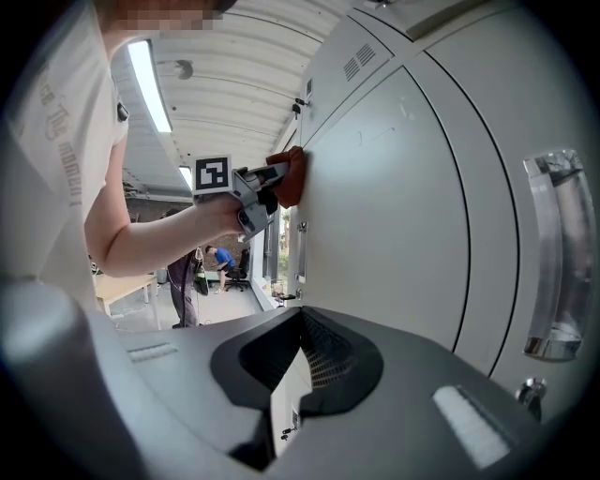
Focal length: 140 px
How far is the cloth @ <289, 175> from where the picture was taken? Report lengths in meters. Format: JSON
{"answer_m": 0.262}
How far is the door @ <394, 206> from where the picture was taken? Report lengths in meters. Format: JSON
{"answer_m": 0.104}
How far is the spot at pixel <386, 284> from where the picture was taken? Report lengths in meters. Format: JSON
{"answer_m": 0.105}
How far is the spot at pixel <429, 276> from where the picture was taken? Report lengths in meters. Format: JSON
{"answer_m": 0.076}
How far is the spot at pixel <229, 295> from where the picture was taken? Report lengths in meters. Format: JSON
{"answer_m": 3.245}
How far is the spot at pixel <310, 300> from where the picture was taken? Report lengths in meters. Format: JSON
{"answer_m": 0.209}
